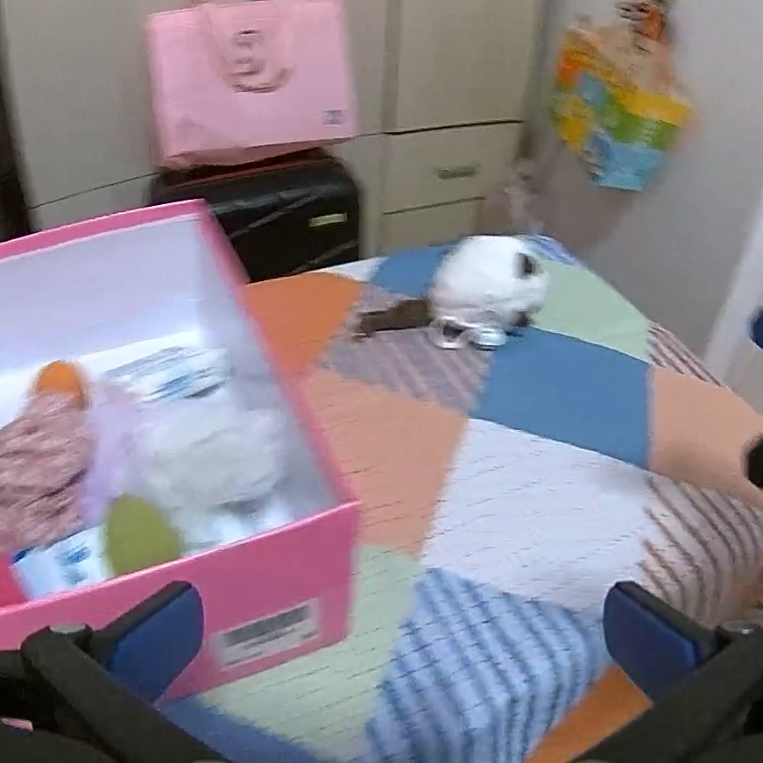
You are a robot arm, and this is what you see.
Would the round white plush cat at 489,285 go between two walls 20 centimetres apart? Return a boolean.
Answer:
True
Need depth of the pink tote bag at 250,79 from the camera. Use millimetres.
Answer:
901 millimetres
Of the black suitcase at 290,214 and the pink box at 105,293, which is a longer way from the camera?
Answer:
The black suitcase
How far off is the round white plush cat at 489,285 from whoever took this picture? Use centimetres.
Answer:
46.2 centimetres
